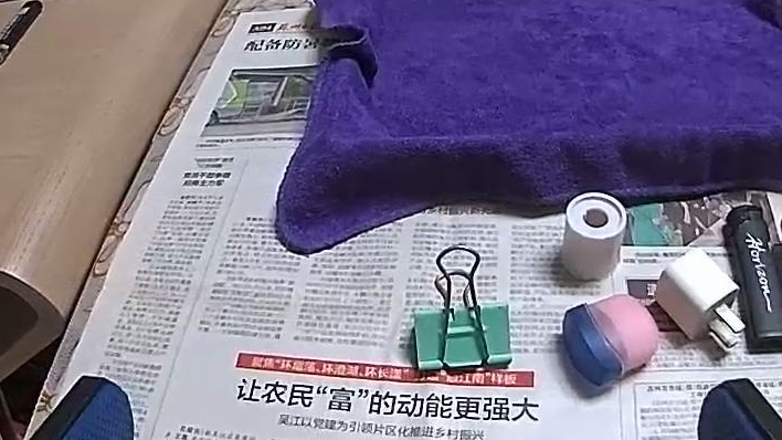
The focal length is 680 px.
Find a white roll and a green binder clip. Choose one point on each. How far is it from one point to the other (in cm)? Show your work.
White roll: at (591, 234), depth ≈ 29.8 cm
Green binder clip: at (460, 324), depth ≈ 28.7 cm
Gap across the image ≈ 7.1 cm
Depth gap = 29.8 - 28.7 = 1.1 cm
Distance = √(gap across the image² + depth gap²) = √(7.1² + 1.1²) = 7.2 cm
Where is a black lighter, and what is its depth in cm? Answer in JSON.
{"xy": [756, 279], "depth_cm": 29.2}
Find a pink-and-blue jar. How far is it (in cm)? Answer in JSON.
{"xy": [606, 345], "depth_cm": 26.8}
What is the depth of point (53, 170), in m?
0.34
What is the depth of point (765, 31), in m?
0.44
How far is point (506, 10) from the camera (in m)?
0.48
